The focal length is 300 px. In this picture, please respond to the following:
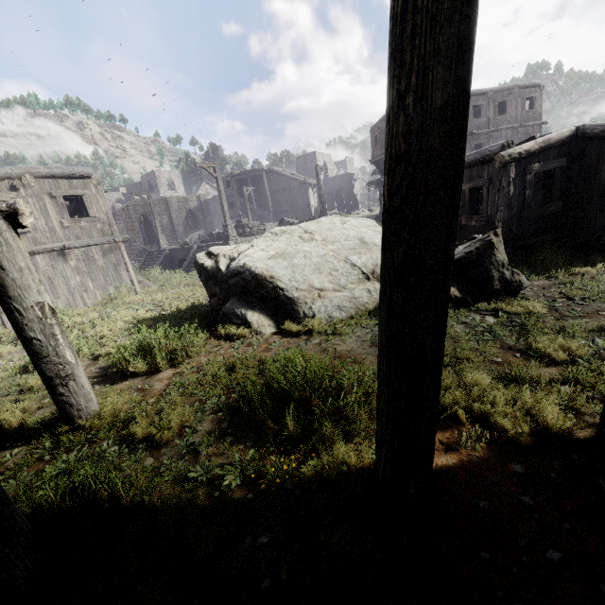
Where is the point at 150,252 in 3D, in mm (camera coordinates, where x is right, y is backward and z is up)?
(-12962, -25844, 4240)

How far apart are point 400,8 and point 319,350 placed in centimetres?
464

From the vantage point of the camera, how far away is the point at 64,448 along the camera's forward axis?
3.84 meters

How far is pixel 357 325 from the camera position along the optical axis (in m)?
6.36

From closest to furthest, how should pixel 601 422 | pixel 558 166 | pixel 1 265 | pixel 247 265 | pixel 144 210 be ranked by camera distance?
pixel 601 422
pixel 1 265
pixel 247 265
pixel 558 166
pixel 144 210

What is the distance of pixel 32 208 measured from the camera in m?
11.6

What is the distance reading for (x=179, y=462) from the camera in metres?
3.16

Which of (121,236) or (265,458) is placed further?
(121,236)

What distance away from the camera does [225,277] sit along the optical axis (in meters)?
7.45

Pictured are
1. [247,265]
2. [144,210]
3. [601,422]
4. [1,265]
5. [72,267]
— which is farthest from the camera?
[144,210]

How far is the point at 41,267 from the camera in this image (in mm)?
11844

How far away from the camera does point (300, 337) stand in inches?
247

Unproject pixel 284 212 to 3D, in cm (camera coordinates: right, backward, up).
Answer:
(-263, -4312, 1287)

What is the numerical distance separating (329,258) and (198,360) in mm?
3974

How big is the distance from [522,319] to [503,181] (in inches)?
228

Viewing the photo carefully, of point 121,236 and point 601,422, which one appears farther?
point 121,236

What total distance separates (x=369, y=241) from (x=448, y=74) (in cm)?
694

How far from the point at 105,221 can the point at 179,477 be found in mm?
13810

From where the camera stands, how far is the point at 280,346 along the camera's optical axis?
595cm

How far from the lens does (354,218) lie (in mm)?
9961

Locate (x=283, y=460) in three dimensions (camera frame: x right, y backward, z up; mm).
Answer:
(-184, -2879, -1507)

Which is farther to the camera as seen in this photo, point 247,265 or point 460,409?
point 247,265

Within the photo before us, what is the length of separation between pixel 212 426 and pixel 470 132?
2815 cm
